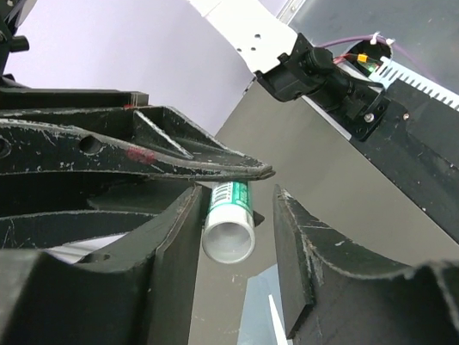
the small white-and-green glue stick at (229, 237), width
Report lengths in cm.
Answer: 1.8 centimeters
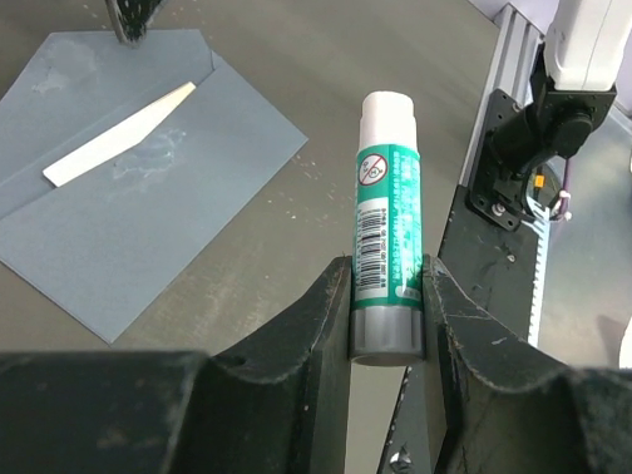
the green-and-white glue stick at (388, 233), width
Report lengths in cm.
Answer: 1.8 centimeters
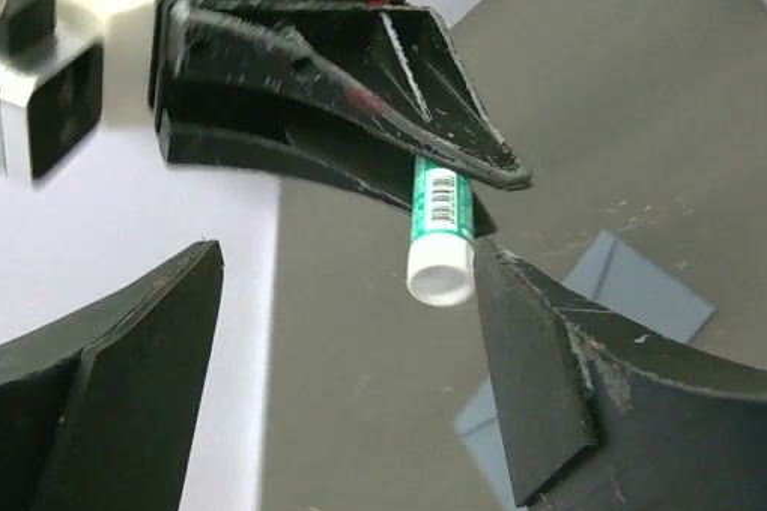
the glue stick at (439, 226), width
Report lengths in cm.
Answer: 1.9 centimeters
